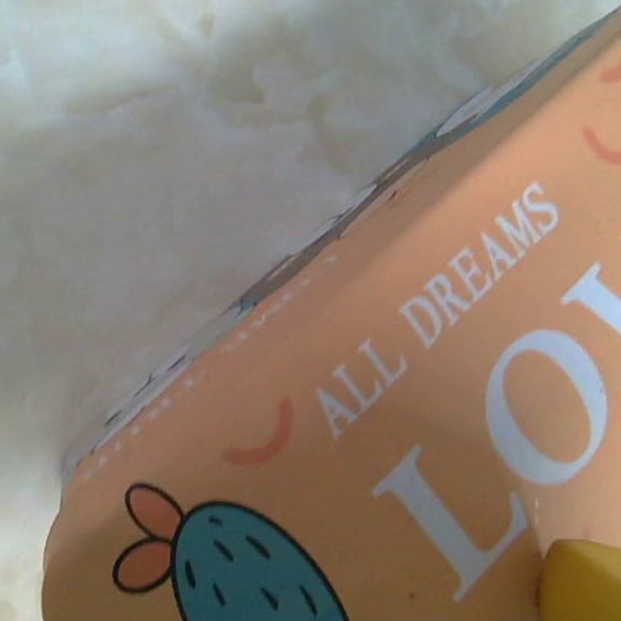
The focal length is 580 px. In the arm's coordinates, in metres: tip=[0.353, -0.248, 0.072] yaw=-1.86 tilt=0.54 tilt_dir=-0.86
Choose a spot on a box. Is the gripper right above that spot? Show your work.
Box: at (312, 519)
Spot straight below the gripper: (246, 570)
Offset right in the picture ≈ 0.004 m
Offset up in the picture ≈ 0.012 m
Picture right, in the arm's axes = (cos(yaw), sin(yaw)) = (cos(-1.86), sin(-1.86)) = (-0.285, -0.958)
Picture up, in the arm's axes = (-sin(yaw), cos(yaw)) = (0.958, -0.285)
Move = offset right × picture right + offset up × picture up = 0.004 × (-0.285, -0.958) + 0.012 × (0.958, -0.285) = (0.010, -0.007) m
Target = tip + move = (0.353, -0.248) + (0.010, -0.007) = (0.363, -0.255) m
Length of the move = √(0.010² + (-0.007)²) = 0.012 m
Lined up (within 0.02 m)? 0.012 < 0.02, so yes
